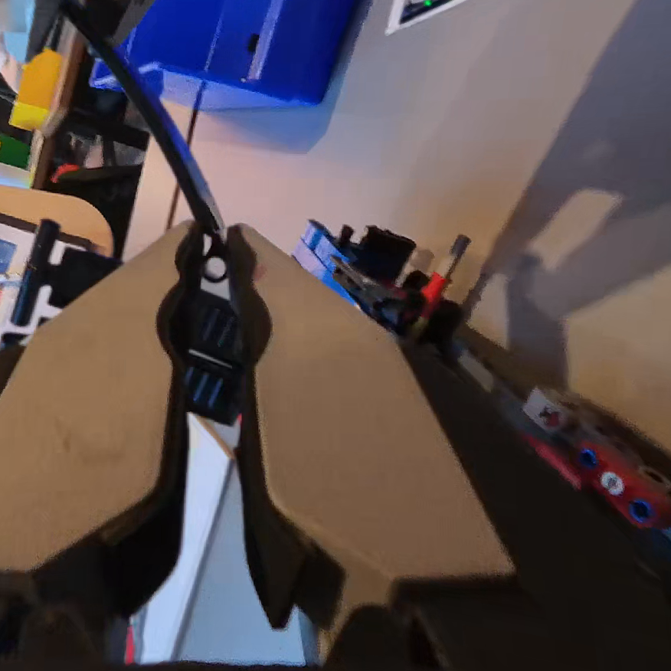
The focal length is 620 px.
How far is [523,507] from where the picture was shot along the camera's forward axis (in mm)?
79

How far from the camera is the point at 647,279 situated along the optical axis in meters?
0.19

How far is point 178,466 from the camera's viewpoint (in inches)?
2.96

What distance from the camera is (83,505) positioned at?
0.223ft

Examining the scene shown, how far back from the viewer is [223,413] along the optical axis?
238 mm

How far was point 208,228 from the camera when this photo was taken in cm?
12.9

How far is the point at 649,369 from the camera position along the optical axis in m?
0.18

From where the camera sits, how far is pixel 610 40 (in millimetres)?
210

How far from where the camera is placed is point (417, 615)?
6.7 cm
